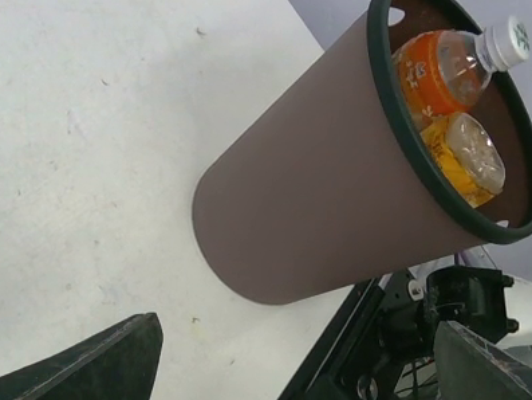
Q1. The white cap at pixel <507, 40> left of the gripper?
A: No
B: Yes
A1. A: No

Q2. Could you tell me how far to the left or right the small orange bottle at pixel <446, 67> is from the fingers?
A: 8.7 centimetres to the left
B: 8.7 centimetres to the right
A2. B: 8.7 centimetres to the right

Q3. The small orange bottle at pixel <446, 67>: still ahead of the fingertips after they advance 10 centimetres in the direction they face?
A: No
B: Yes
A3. B: Yes

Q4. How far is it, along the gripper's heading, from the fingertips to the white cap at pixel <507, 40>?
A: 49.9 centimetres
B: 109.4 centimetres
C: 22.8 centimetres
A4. C: 22.8 centimetres

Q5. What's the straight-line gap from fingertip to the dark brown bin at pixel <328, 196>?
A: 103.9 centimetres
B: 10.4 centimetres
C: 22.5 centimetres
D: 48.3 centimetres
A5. C: 22.5 centimetres

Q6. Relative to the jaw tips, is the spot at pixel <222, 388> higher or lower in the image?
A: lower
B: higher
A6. A: lower

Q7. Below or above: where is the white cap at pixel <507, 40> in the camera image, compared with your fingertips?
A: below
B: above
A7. B: above

